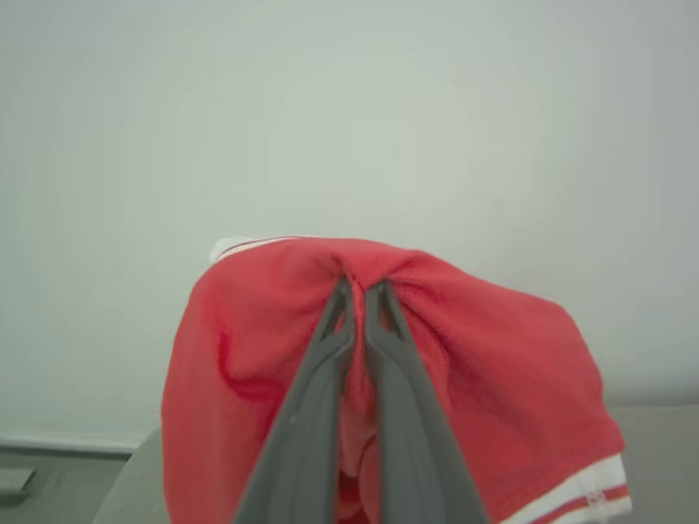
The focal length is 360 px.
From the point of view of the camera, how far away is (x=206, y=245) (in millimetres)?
496

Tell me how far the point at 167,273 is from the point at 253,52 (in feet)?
1.04

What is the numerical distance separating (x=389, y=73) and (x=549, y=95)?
0.19 m

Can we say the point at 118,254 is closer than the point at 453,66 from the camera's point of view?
No

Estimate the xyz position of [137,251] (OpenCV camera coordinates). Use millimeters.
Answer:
(-301, -15, 501)

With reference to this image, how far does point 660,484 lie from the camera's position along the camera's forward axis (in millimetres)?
389

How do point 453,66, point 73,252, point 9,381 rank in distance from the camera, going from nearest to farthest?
point 453,66 → point 73,252 → point 9,381

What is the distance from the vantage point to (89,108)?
1.437ft

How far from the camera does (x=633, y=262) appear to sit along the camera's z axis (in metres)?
0.50

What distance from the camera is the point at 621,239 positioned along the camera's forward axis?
48.9 cm

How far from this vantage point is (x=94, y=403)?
610 millimetres

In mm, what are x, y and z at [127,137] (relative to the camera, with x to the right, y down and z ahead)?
(-282, -159, 449)

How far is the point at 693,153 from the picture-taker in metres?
0.44

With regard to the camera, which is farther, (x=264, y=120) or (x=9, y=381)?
(x=9, y=381)

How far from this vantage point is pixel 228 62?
1.379ft

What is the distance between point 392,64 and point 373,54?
0.03 m

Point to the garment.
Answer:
(508,363)

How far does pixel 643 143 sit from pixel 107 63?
668 mm
